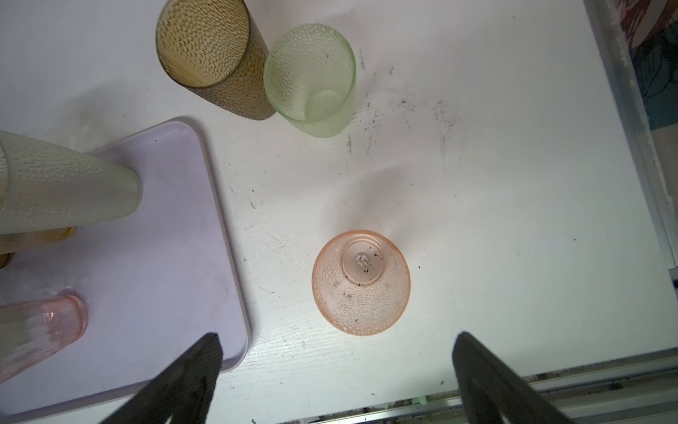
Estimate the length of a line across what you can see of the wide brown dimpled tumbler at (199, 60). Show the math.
Actual size: about 7.8 cm
Endpoints: (160, 60), (265, 60)
Size in pixels = 265 - 160 = 105 px
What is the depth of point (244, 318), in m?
0.263
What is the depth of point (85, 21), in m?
0.303
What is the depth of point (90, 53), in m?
0.301
